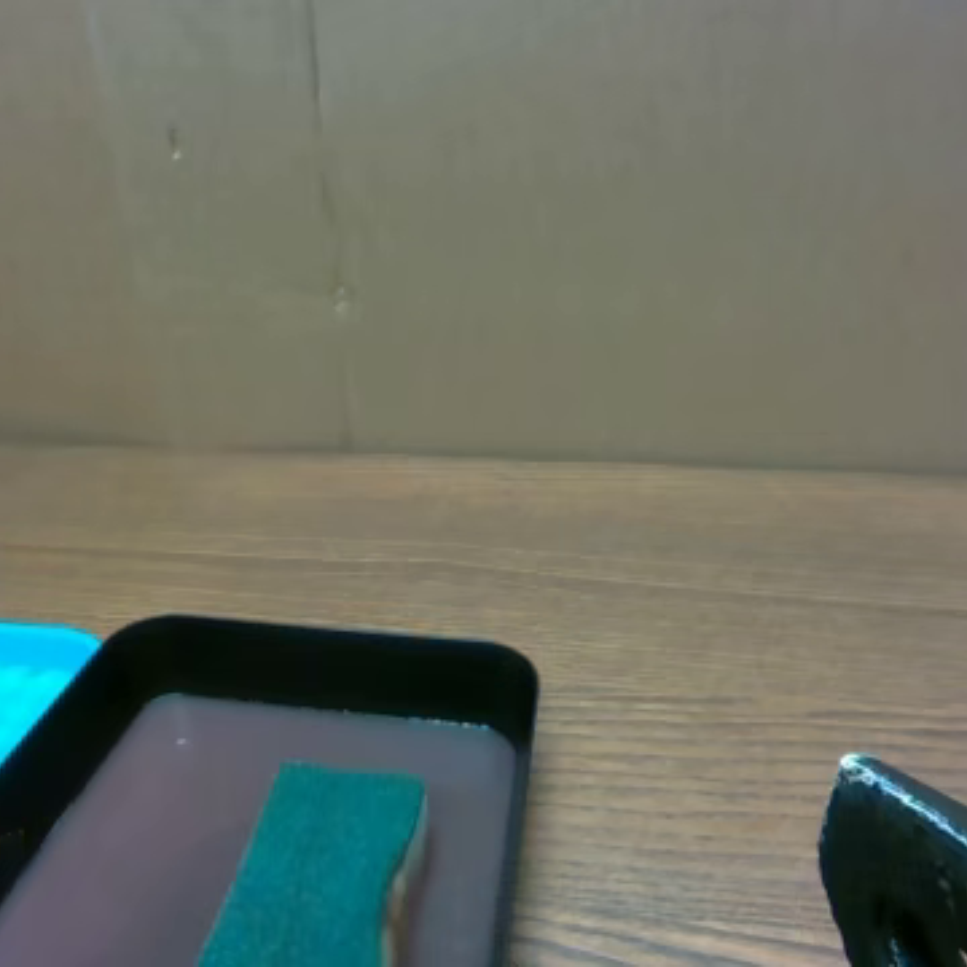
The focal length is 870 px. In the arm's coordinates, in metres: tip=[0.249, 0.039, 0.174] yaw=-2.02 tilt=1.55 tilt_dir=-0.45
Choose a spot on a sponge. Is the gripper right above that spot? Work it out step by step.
Sponge: at (310, 914)
Where the gripper would land: below the image
Error right in the image ~ -0.035 m
Error up in the image ~ 0.105 m
Image right, in the arm's axes = (cos(yaw), sin(yaw)) = (cos(-2.02), sin(-2.02)) = (-0.434, -0.901)
Image up, in the arm's axes = (-sin(yaw), cos(yaw)) = (0.901, -0.434)
Move = error right * image right + error up * image up = -0.035 * (-0.434, -0.901) + 0.105 * (0.901, -0.434) = (0.110, -0.014) m
Target = tip + move = (0.249, 0.039) + (0.110, -0.014) = (0.359, 0.025) m
Distance to move = sqrt(0.110**2 + (-0.014)**2) = 0.111 m
Lined up (within 0.02 m)? 0.111 >= 0.02, so no
